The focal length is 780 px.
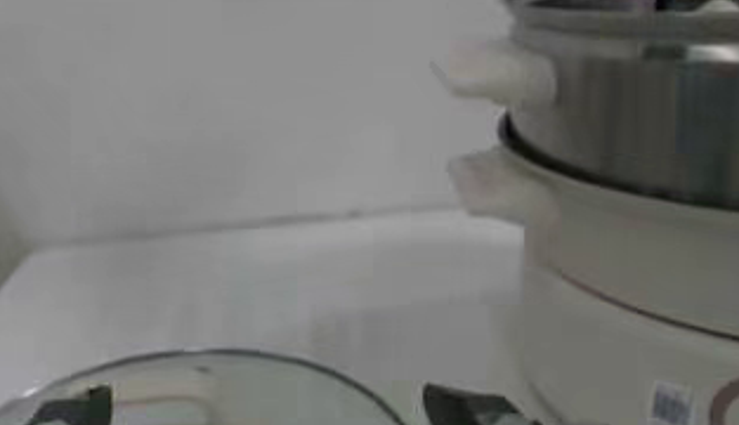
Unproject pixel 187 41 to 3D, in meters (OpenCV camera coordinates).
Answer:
(-0.163, -0.153, 0.678)

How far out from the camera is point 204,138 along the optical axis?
0.710 metres

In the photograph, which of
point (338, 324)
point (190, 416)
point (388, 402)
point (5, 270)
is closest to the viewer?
point (190, 416)

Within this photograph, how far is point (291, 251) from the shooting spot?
26.84 inches

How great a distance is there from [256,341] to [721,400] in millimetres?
294

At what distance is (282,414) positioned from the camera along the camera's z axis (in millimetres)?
449

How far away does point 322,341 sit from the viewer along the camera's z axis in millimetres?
536

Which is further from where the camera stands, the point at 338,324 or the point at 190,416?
the point at 338,324

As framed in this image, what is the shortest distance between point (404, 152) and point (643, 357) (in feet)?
1.315

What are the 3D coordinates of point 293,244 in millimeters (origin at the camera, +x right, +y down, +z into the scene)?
(-70, 29, 699)

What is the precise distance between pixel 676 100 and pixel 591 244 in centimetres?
7.9

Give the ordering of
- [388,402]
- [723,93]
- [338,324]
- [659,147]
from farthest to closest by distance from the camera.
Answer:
[338,324], [388,402], [659,147], [723,93]

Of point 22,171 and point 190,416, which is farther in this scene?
point 22,171

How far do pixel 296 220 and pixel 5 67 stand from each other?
0.306 meters

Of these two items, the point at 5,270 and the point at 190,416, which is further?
the point at 5,270

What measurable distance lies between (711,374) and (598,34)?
146 millimetres

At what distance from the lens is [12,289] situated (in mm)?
631

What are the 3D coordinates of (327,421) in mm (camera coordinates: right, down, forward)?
(-25, 118, 441)

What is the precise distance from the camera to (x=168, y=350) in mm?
521

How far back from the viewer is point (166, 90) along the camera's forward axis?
691 millimetres

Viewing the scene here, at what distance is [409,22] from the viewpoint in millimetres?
696

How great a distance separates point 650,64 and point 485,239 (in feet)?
1.218

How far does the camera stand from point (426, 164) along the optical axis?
743 mm
